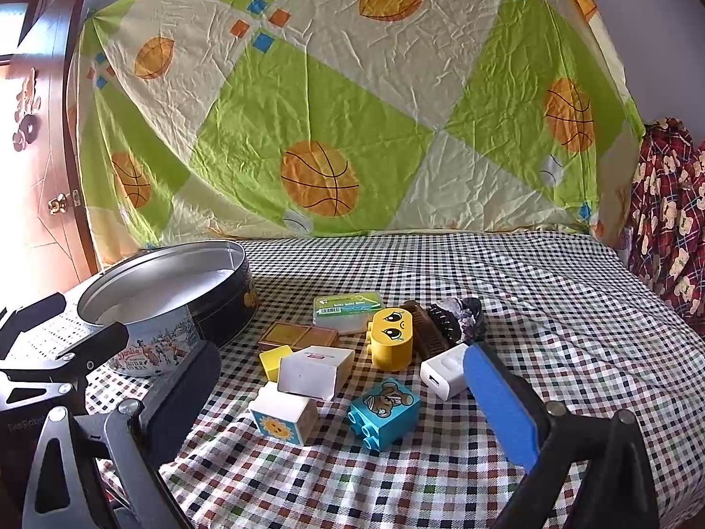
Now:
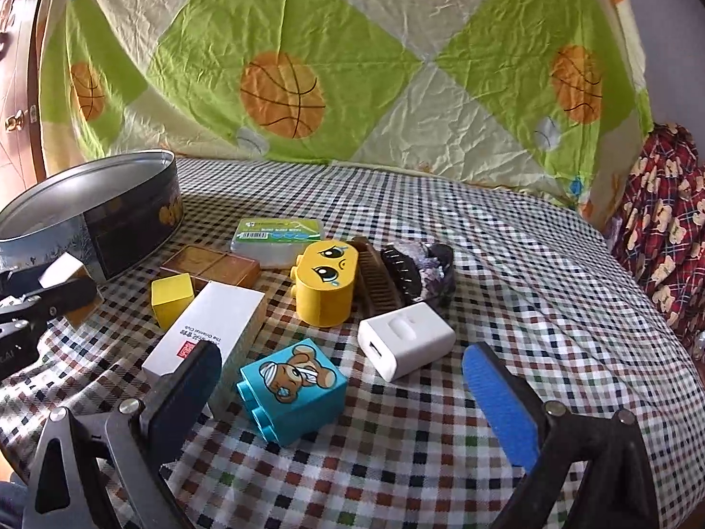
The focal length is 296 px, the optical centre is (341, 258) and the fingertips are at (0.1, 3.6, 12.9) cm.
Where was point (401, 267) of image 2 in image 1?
[444, 320]
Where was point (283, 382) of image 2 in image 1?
[380, 405]
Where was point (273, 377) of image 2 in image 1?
[373, 404]
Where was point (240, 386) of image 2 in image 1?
[352, 413]
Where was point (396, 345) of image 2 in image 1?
[448, 375]
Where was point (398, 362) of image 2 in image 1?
[450, 386]
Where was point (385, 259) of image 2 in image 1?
[432, 315]
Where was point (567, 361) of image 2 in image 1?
[580, 367]
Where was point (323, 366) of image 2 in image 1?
[403, 393]
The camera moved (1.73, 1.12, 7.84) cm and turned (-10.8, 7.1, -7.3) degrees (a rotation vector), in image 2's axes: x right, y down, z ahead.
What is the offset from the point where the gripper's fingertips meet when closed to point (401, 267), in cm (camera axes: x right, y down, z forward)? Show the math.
Match in image 1: (444, 320)
Lens distortion: small
With the camera's turn undone = (444, 320) rotated by (10.8, -7.1, 7.3) degrees = (398, 272)
Disparity in y = 272 - 267 = 5 px, too small to triangulate
Depth ≈ 21.4 cm
Right of the camera = (x - centre x) × depth / focal length = (401 - 341) × 21.4 / 296 = 4.3 cm
Down from the camera = (y - centre y) × depth / focal length = (267 - 258) × 21.4 / 296 = 0.7 cm
Offset = (right, down, depth) - fingertips = (4.3, 0.7, 21.4) - (0.1, 3.6, 12.9) = (4.2, -2.9, 8.5) cm
Between the fingers? no
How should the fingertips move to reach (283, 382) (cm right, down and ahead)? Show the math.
Match in image 1: (380, 405)
Lens distortion: too large to triangulate
Depth ≈ 11.7 cm
Right of the camera ≈ -2.5 cm
Down from the camera ≈ 5.3 cm
Offset = (right, down, depth) - fingertips = (-2.5, 5.3, 11.7) - (0.1, 3.6, 12.9) = (-2.6, 1.7, -1.2) cm
Between the fingers? maybe
